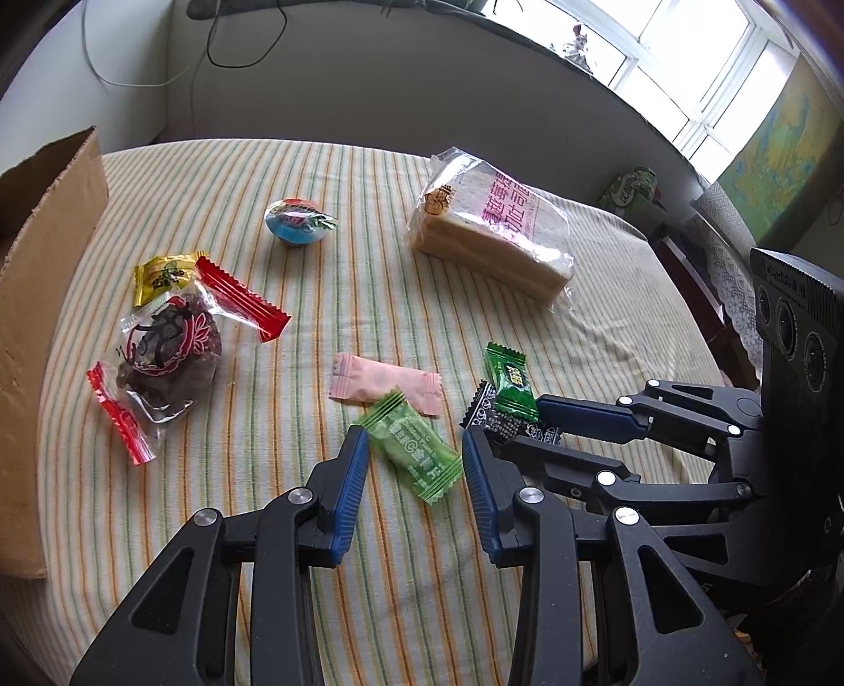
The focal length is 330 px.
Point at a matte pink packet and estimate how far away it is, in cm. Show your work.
Location: (362, 379)
Endpoints: (333, 374), (442, 394)
Size in pixels = √((442 - 333)² + (394 - 374)²) = 111 px
True size ≈ 4.9 cm
Depth = focal length × true size / size in pixels = 330 × 4.9 / 111 = 14.6 cm
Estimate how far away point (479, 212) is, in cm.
18.0
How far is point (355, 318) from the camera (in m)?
0.156
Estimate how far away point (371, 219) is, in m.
0.197
